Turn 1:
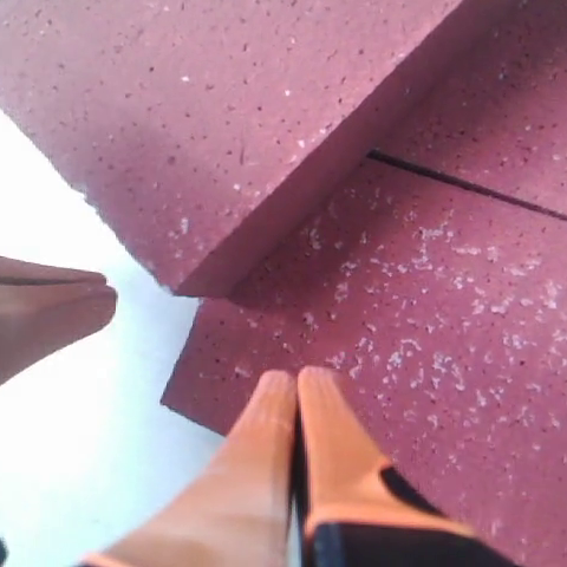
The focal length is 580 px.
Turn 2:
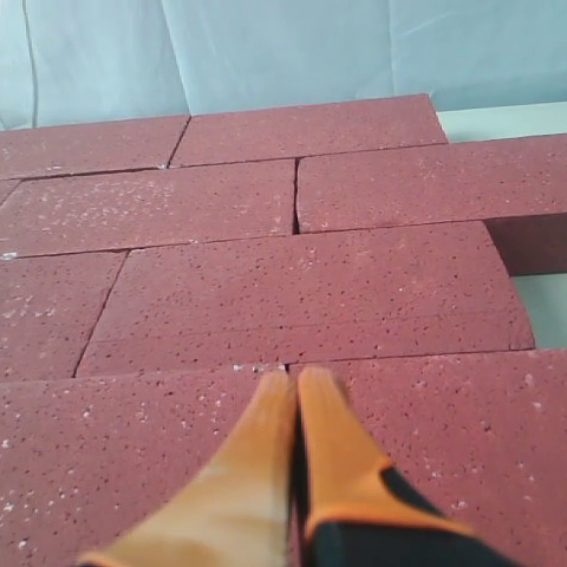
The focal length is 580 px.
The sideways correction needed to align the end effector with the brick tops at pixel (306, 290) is 0.005 metres to the right.
